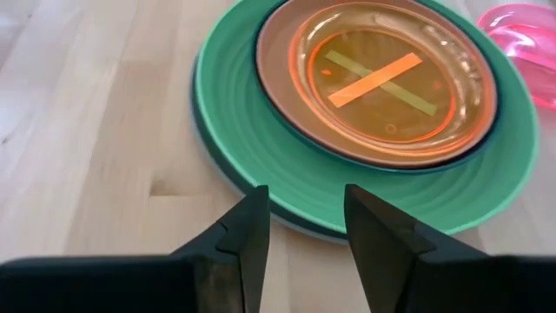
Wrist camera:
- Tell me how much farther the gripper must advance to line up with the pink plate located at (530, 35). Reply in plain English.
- Ignoring sideways offset, the pink plate located at (530, 35) is ahead of the fingertips along the tool axis by 25.3 cm.
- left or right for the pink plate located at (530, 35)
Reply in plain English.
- In this image, the pink plate located at (530, 35) sits on the gripper's right.
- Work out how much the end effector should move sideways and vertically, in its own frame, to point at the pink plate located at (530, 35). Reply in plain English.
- To center the pink plate located at (530, 35) on the tool axis, the gripper moves 27.7 cm right and 7.3 cm up.
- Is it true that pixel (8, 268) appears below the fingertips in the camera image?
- Yes.
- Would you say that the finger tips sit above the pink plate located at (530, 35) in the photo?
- No.
